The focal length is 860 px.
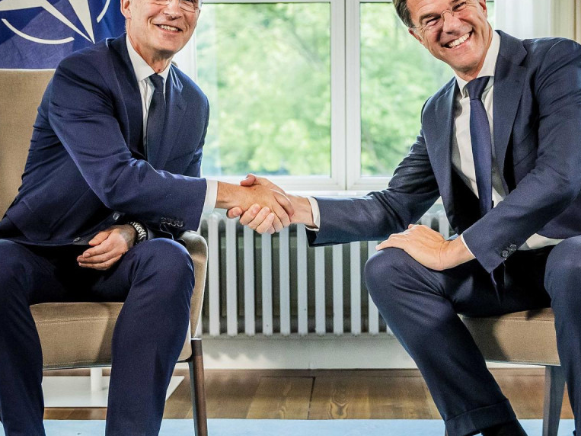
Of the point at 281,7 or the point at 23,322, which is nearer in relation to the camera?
the point at 23,322

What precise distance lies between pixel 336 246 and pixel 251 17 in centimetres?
100

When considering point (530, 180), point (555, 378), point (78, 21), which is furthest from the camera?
point (78, 21)

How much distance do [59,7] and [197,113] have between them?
1151mm

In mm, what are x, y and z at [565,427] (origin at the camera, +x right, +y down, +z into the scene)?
(764, 583, 2366)

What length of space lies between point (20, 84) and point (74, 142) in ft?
1.70

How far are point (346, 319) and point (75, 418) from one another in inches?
42.4

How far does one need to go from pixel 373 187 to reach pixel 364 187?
4 cm

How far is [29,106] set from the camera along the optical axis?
2328 millimetres

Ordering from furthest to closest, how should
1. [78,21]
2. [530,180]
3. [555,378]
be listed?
1. [78,21]
2. [555,378]
3. [530,180]

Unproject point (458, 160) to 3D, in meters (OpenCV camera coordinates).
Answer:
(0.38, -0.13, 1.92)

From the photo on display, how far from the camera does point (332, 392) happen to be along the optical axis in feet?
9.61

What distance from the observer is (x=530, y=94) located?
1.80 m

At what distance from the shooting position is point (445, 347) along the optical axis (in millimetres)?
1727

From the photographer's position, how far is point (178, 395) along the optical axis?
289 centimetres

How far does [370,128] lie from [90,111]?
1703 millimetres

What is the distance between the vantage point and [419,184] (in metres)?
2.09

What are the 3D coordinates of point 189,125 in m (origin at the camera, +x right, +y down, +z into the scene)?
(-0.24, -0.22, 2.09)

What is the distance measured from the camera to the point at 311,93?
3.46m

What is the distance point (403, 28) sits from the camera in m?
3.39

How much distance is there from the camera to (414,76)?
11.2 feet

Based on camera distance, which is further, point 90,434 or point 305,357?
point 305,357
